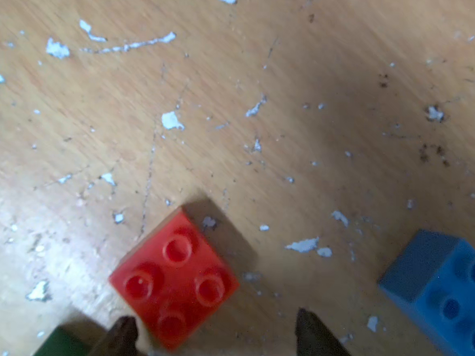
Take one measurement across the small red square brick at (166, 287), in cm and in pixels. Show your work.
Actual size ≈ 3.3 cm
Edges: (136, 315), (211, 247)
Size in pixels = √((211 − 136)² + (315 − 247)²) = 101 px
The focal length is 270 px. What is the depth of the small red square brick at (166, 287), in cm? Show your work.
Depth = focal length × actual size ÷ size in pixels = 270 × 3.3 ÷ 101 = 8.8 cm
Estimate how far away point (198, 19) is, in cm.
10.9
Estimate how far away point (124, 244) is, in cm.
10.7
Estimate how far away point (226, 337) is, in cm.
11.1
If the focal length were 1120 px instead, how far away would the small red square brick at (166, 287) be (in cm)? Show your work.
Depth = focal length × actual size ÷ size in pixels = 1120 × 3.3 ÷ 101 = 36.6 cm
